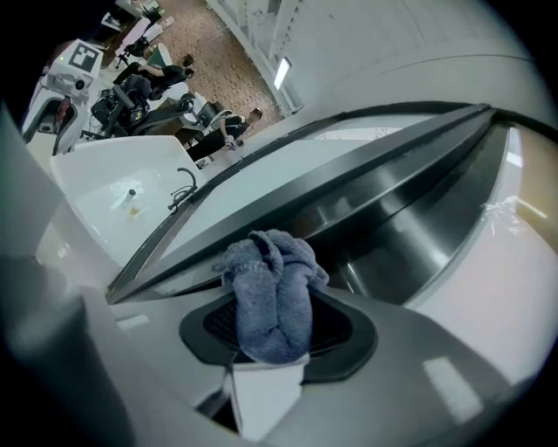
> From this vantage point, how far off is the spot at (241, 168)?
I'd estimate 1.670 meters.
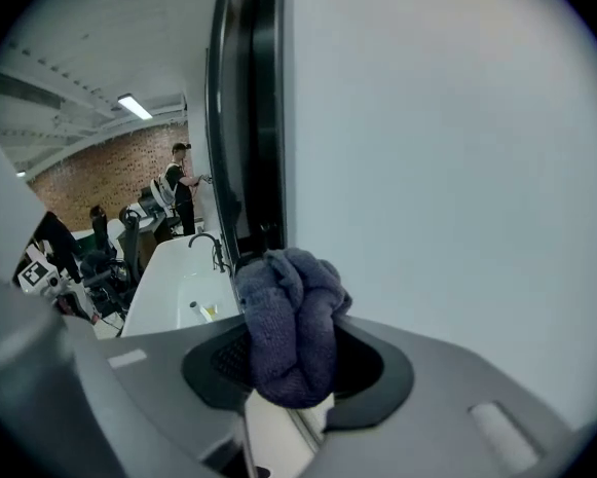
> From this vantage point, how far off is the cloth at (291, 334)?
I'd estimate 0.067 meters.
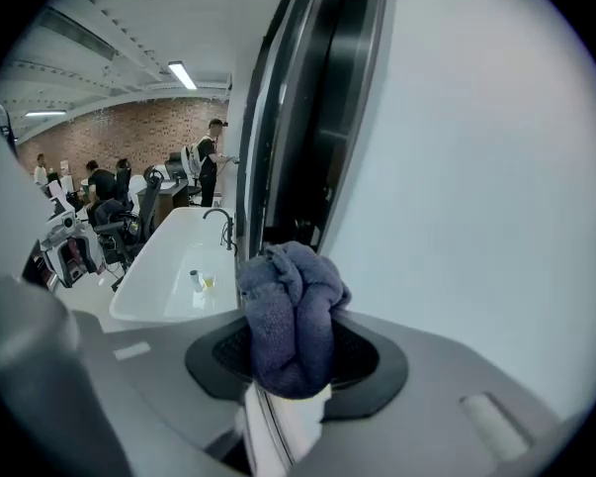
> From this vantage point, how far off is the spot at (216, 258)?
I'd estimate 1.462 meters.
